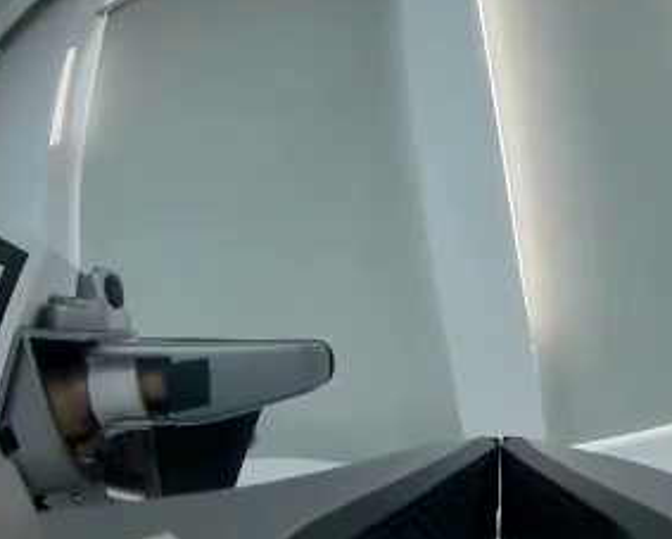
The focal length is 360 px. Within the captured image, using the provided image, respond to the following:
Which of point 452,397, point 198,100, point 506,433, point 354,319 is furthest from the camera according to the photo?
point 198,100

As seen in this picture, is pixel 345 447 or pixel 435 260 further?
pixel 345 447

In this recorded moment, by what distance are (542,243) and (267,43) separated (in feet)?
3.80

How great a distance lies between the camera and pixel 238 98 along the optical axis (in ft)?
4.16

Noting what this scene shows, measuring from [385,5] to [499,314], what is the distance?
1.04 metres

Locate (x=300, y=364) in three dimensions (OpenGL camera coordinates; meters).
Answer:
(-0.018, -0.044, -0.176)

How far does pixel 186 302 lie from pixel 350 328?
637 mm

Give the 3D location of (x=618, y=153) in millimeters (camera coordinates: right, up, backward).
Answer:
(749, 342, -744)

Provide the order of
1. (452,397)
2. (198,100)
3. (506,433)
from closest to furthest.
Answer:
(506,433), (452,397), (198,100)

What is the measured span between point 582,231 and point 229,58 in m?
1.36

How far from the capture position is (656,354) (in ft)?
2.31

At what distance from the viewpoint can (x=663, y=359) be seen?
69.5 centimetres

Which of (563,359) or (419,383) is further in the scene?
(419,383)

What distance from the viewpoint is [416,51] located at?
0.84 metres

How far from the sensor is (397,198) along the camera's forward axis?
1022 millimetres

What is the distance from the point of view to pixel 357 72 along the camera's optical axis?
3.537 ft

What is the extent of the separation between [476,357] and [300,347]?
0.71 metres

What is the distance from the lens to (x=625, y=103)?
28.59 inches

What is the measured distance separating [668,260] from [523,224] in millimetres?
447

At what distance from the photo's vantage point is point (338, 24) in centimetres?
111.2

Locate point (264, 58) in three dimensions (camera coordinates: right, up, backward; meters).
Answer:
(-0.293, 0.716, -1.228)

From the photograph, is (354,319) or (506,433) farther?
(354,319)

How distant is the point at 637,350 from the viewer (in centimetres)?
73.2
